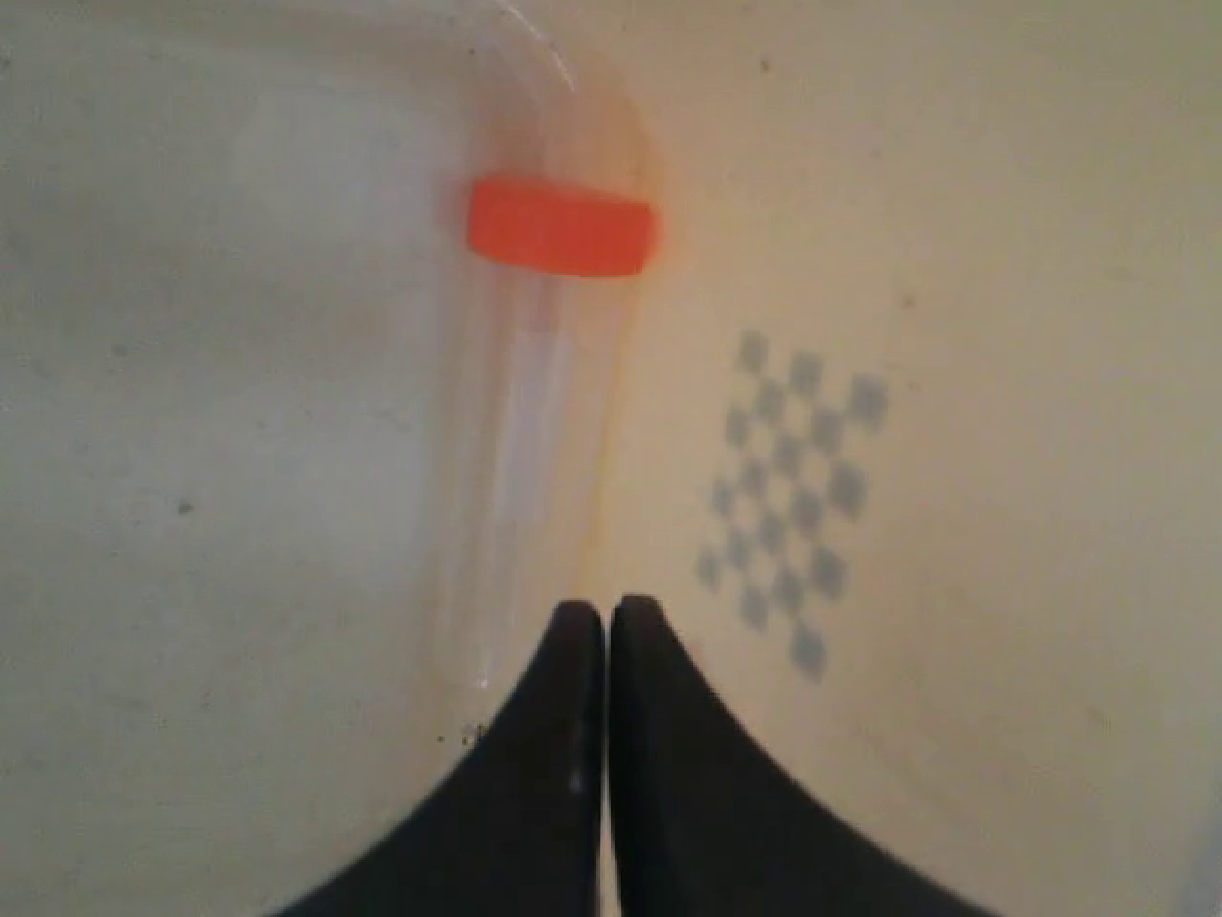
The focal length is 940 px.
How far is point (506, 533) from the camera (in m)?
0.200
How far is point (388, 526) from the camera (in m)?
0.190
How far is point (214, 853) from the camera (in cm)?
19.6
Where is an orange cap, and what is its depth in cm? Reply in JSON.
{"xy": [562, 224], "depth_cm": 16.9}
